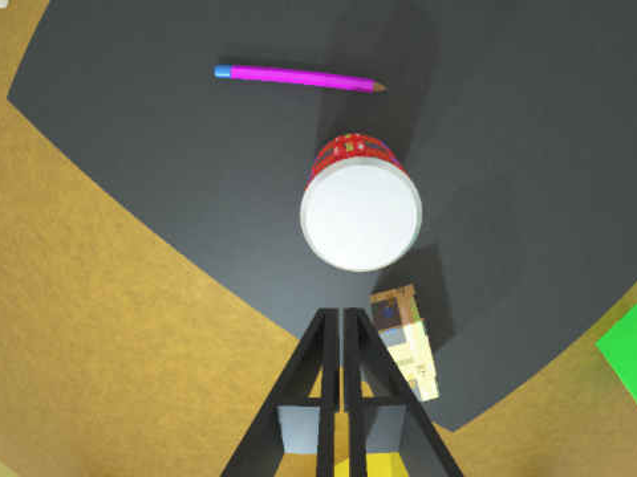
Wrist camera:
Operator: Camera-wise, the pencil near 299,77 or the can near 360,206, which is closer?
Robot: The can.
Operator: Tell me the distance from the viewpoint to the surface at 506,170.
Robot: 12.1 inches.
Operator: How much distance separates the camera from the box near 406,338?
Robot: 12.2 inches.
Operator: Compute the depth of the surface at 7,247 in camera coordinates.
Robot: 50.0 inches.
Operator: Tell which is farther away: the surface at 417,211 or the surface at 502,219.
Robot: The surface at 502,219.
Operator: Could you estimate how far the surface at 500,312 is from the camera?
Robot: 14.5 inches.
